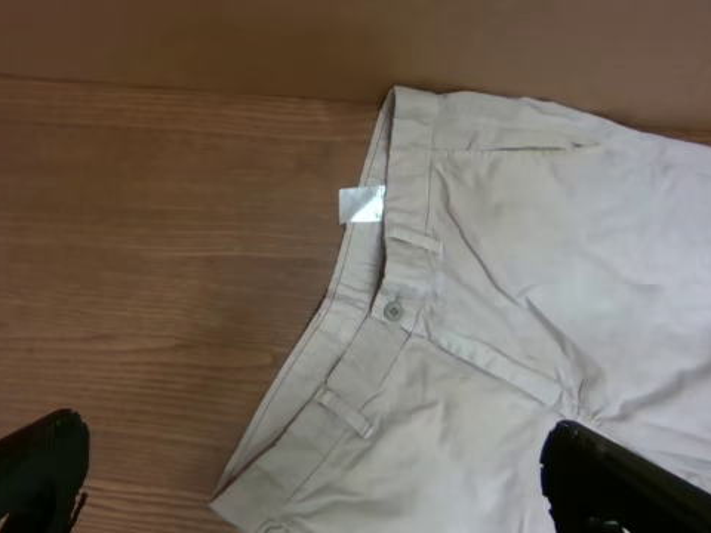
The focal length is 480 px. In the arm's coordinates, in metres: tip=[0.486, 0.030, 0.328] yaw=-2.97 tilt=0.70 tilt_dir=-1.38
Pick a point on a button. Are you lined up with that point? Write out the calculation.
Button: at (394, 310)
Where the gripper would land, going straight down: (320, 399)
Gap right in the picture ≈ 0.065 m
Gap up in the picture ≈ 0.079 m
Picture right, in the arm's axes = (cos(yaw), sin(yaw)) = (cos(-2.97), sin(-2.97)) = (-0.985, -0.171)
Picture up, in the arm's axes = (-sin(yaw), cos(yaw)) = (0.171, -0.985)
Move = gap right × picture right + gap up × picture up = 0.065 × (-0.985, -0.171) + 0.079 × (0.171, -0.985) = (-0.051, -0.089) m
Goal = tip + move = (0.486, 0.030) + (-0.051, -0.089) = (0.435, -0.059) m
Length of the move = √((-0.051)² + (-0.089)²) = 0.103 m
Lined up (within 0.02 m)? 0.103 ≥ 0.02, so no
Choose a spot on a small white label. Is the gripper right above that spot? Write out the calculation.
Small white label: at (362, 199)
Where the gripper would land, going straight down: (320, 399)
Gap right in the picture ≈ 0.037 m
Gap up in the picture ≈ 0.185 m
Picture right, in the arm's axes = (cos(yaw), sin(yaw)) = (cos(-2.97), sin(-2.97)) = (-0.985, -0.171)
Picture up, in the arm's axes = (-sin(yaw), cos(yaw)) = (0.171, -0.985)
Move = gap right × picture right + gap up × picture up = 0.037 × (-0.985, -0.171) + 0.185 × (0.171, -0.985) = (-0.005, -0.189) m
Goal = tip + move = (0.486, 0.030) + (-0.005, -0.189) = (0.481, -0.159) m
Length of the move = √((-0.005)² + (-0.189)²) = 0.189 m
Lined up (within 0.02 m)? 0.189 ≥ 0.02, so no
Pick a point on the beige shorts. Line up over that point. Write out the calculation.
Beige shorts: at (562, 287)
Where the gripper would land, going straight down: (320, 399)
Gap right in the picture ≈ 0.218 m
Gap up in the picture ≈ 0.100 m
Picture right, in the arm's axes = (cos(yaw), sin(yaw)) = (cos(-2.97), sin(-2.97)) = (-0.985, -0.171)
Picture up, in the arm's axes = (-sin(yaw), cos(yaw)) = (0.171, -0.985)
Move = gap right × picture right + gap up × picture up = 0.218 × (-0.985, -0.171) + 0.100 × (0.171, -0.985) = (-0.198, -0.136) m
Goal = tip + move = (0.486, 0.030) + (-0.198, -0.136) = (0.288, -0.106) m
Length of the move = √((-0.198)² + (-0.136)²) = 0.240 m
Lined up before the move (within 0.02 m)? 0.240 ≥ 0.02, so no
